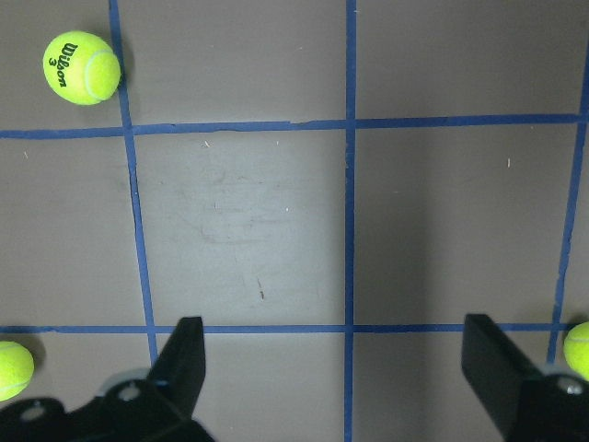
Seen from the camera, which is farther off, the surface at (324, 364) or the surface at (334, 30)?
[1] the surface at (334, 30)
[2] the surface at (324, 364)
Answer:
2
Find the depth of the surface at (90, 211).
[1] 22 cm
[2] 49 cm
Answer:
2
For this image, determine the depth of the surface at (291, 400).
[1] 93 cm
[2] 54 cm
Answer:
2
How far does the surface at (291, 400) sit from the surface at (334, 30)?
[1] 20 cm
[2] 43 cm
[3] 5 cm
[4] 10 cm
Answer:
2
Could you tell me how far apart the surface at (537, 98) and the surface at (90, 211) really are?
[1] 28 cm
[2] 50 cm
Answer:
2
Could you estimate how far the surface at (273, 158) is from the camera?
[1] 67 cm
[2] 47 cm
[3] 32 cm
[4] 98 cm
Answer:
2
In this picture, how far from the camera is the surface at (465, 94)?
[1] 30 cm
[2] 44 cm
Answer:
2
